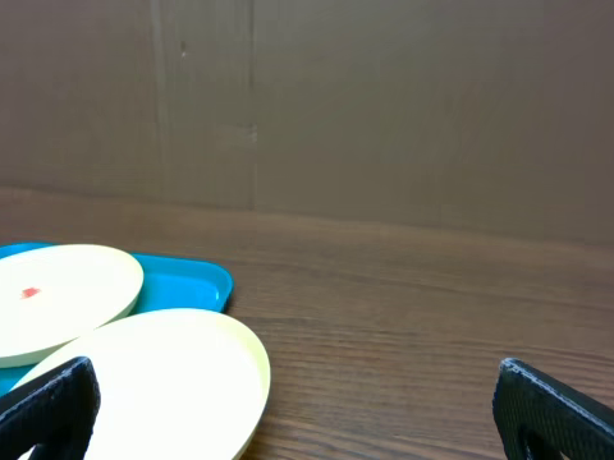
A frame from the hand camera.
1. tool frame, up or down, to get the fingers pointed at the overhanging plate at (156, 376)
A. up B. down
B. down
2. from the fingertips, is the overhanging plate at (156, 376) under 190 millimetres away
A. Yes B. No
B. No
